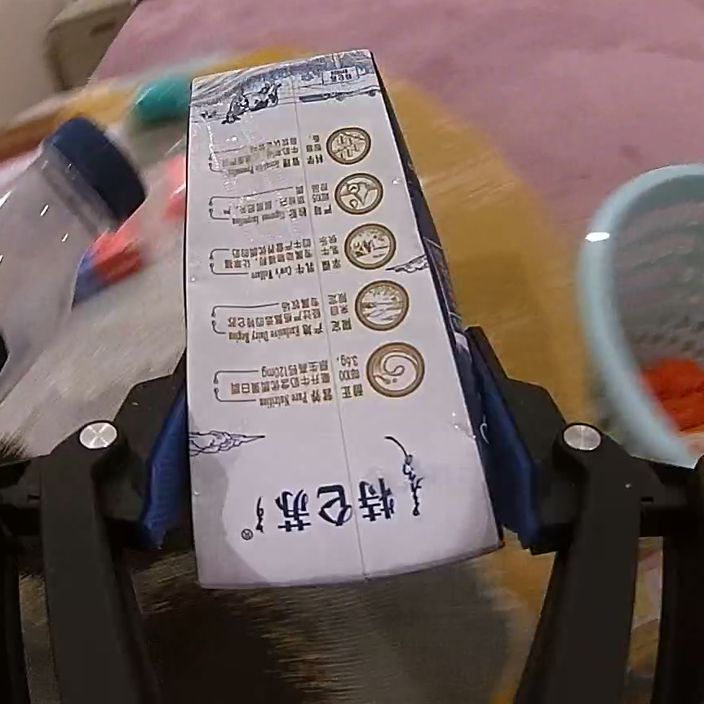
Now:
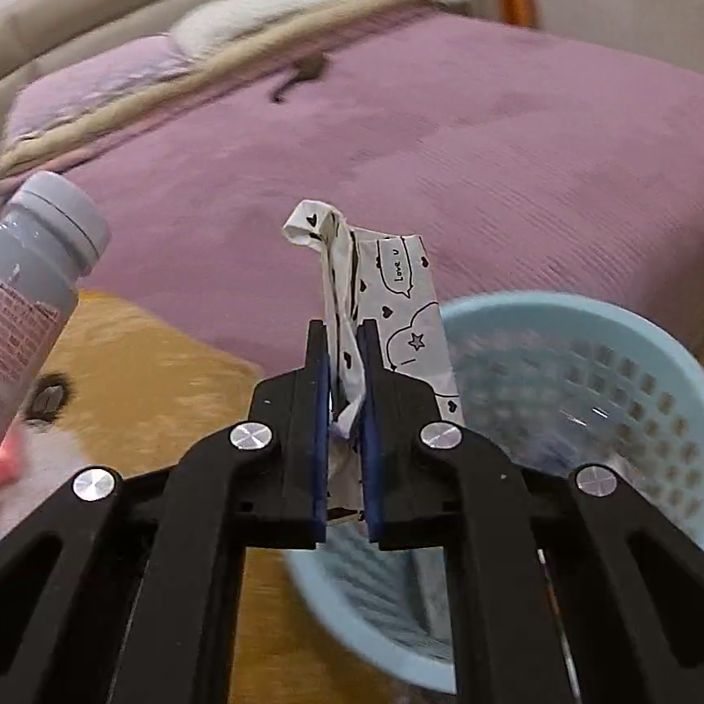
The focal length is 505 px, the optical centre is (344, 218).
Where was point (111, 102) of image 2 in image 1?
out of view
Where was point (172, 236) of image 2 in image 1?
hidden
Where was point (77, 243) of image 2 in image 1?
moved
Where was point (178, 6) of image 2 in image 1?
out of view
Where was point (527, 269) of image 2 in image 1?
hidden
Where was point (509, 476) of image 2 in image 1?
on the gripper
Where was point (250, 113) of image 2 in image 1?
out of view
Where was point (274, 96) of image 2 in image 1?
out of view
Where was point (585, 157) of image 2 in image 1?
out of view
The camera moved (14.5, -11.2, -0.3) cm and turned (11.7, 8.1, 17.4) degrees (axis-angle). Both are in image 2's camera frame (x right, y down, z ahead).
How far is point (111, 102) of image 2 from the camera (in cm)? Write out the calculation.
Match in image 1: out of view, so can't triangulate
Depth ≈ 148.9 cm
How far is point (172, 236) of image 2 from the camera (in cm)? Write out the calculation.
Match in image 1: hidden, so can't triangulate
Depth ≈ 90.2 cm
